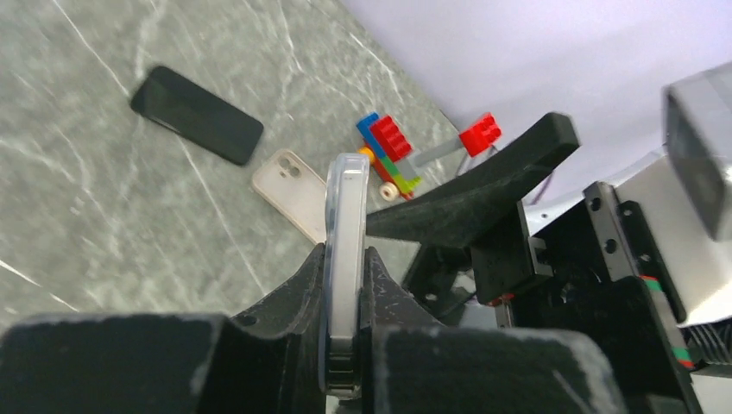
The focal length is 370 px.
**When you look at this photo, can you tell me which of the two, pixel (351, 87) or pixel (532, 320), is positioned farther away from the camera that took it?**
Farther: pixel (351, 87)

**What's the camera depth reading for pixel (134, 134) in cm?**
41.5 centimeters, roughly.

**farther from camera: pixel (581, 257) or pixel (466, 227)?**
Pixel (466, 227) is further.

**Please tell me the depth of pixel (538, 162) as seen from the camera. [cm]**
Roughly 16.7 centimeters.

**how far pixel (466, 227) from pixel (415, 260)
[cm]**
roughly 37.8 centimeters

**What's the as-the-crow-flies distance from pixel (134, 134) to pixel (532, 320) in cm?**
approx 43.6 centimeters

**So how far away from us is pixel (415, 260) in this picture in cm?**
Roughly 58.5 centimeters.

